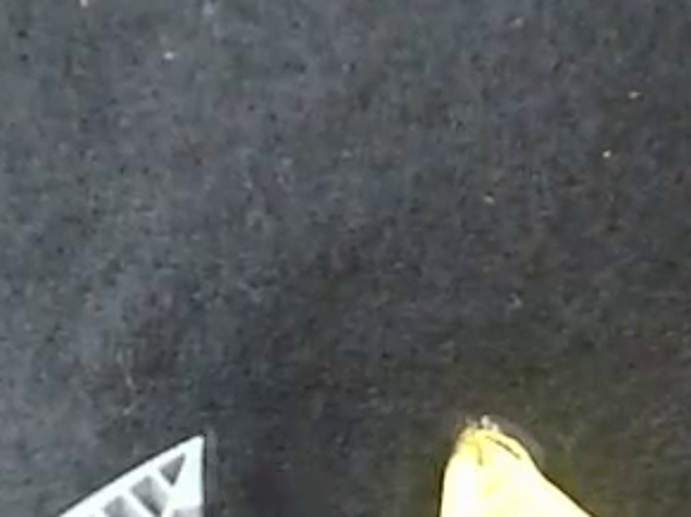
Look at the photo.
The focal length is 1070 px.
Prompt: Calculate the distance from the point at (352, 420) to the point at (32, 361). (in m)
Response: 0.04

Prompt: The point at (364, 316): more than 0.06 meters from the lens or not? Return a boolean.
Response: True

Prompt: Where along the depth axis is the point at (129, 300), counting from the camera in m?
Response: 0.14

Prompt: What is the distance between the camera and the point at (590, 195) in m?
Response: 0.13

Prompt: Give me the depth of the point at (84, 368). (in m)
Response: 0.14

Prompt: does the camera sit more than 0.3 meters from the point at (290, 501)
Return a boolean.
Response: False

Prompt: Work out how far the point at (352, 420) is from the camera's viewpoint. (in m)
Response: 0.14

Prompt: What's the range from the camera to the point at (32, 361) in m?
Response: 0.14

